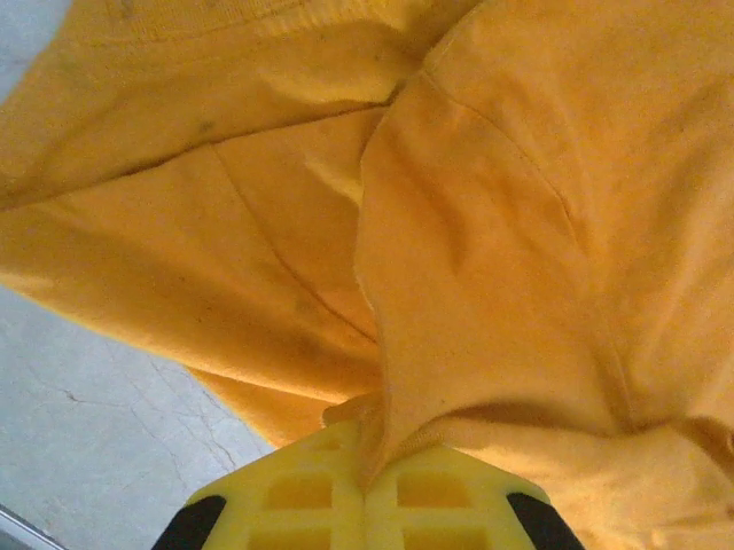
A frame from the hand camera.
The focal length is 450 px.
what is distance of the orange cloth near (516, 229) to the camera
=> ~5.4 inches
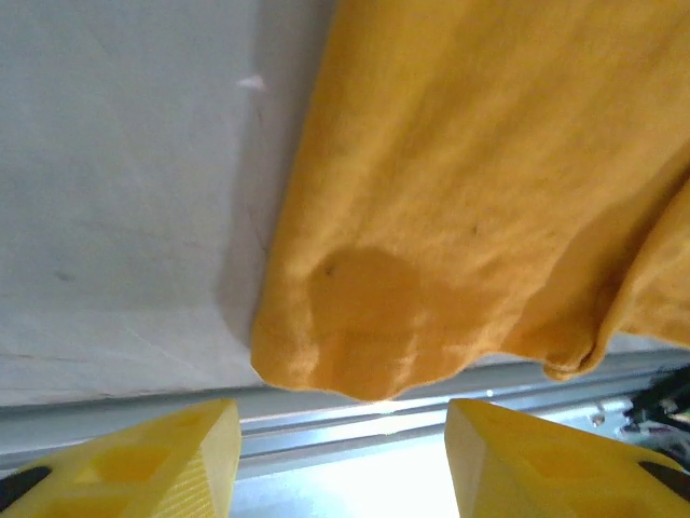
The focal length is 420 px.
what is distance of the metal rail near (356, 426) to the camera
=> ~7.6 inches
